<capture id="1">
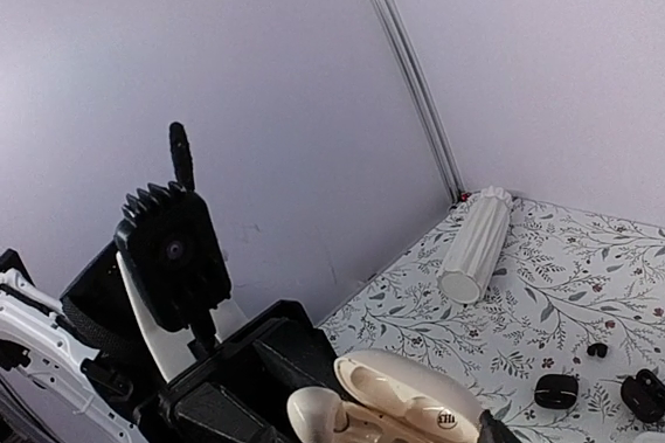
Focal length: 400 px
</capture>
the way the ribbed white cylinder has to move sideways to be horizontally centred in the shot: left.
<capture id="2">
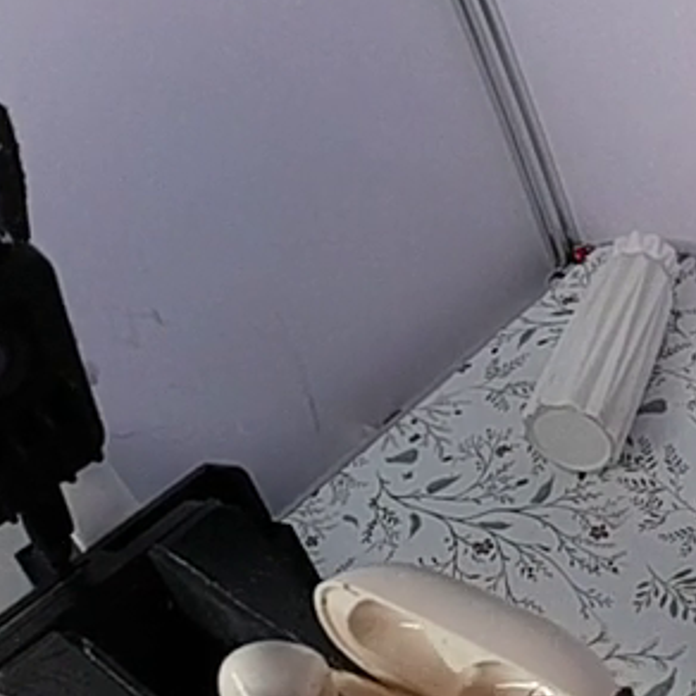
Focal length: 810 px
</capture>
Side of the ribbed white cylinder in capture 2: right.
